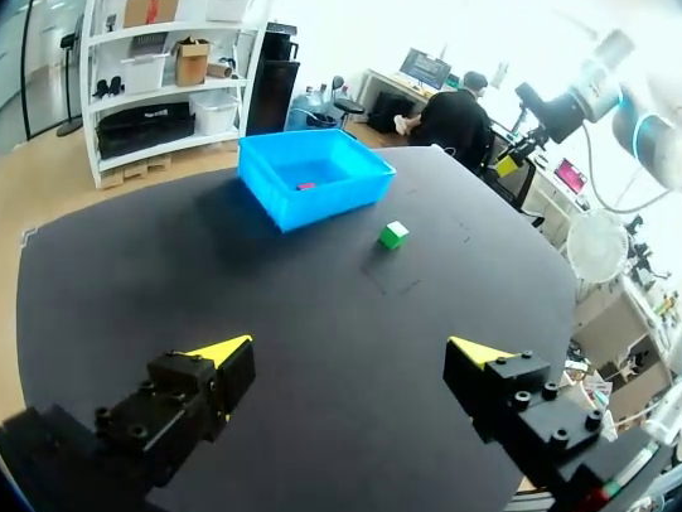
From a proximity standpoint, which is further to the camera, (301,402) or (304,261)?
(304,261)

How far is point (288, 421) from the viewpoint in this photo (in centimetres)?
21.0

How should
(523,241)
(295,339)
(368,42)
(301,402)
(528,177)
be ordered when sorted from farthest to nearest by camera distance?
(368,42), (528,177), (523,241), (295,339), (301,402)

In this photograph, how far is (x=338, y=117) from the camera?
7.398 feet

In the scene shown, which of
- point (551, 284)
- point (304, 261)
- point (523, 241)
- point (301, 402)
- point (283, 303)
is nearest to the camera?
point (301, 402)

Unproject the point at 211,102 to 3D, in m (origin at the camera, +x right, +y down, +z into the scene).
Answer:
(-0.924, -1.059, 1.473)

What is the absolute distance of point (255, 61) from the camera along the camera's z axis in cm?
131.8

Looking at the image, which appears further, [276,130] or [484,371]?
[276,130]

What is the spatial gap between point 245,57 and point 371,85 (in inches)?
59.51

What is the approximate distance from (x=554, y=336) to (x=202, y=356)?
580 millimetres

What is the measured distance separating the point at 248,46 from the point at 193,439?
2.227m

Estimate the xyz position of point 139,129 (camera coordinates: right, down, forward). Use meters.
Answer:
(-1.258, -0.759, 1.144)

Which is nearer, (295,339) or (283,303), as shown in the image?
(295,339)

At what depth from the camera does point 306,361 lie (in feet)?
0.845

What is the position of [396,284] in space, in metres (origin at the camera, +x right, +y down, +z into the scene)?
(0.077, 0.040, 0.363)

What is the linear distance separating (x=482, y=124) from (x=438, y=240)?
1.670 metres

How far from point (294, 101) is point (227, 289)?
217.9 cm

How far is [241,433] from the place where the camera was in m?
0.189

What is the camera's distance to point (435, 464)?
205mm

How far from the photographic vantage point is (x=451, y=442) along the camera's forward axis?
226mm

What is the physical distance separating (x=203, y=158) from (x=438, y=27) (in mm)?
3209

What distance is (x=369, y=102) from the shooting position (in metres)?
2.652

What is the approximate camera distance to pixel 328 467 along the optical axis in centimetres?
18.8
